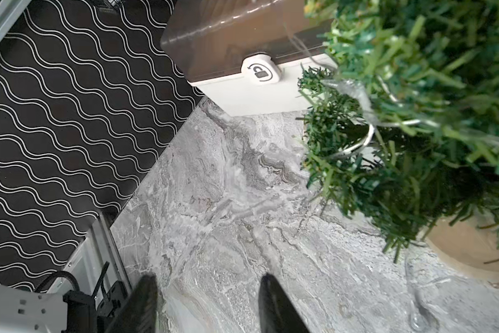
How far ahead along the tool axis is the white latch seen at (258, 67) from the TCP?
Roughly 12.5 in.
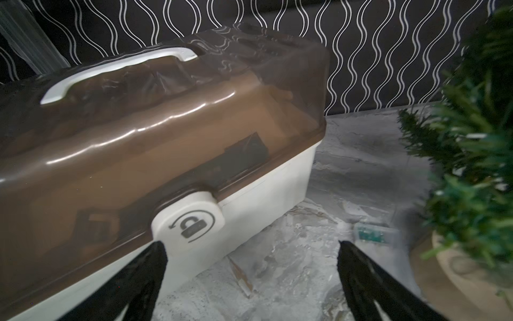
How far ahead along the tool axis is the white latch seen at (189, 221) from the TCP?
Roughly 1.3 in.
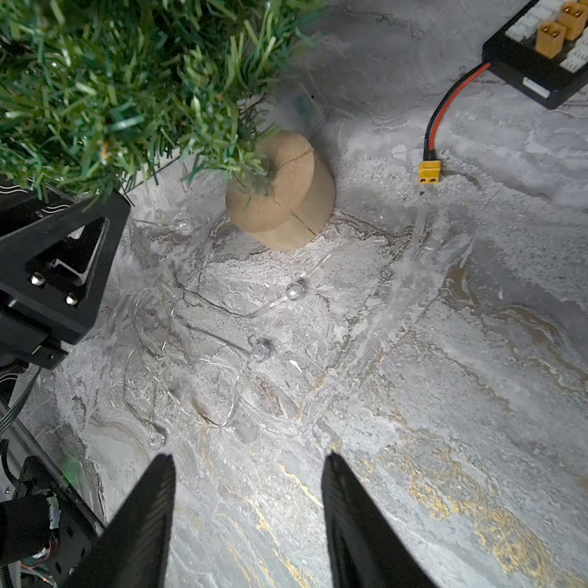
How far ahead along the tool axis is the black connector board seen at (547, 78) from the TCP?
Roughly 7.8 in.
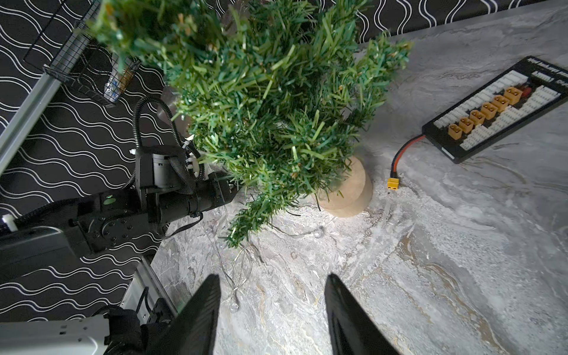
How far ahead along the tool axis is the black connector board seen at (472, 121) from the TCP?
Roughly 8.1 in.
